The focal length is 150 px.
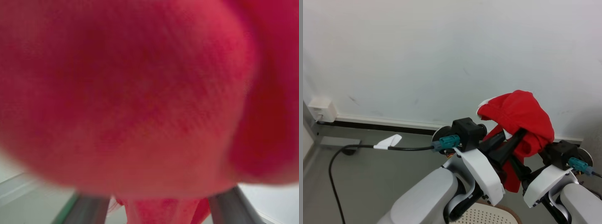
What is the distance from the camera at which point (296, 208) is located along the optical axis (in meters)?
0.401

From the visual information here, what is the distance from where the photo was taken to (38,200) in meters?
0.641

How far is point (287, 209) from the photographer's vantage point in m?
0.423

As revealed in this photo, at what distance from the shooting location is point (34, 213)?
1.961 feet

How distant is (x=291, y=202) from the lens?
1.344 feet
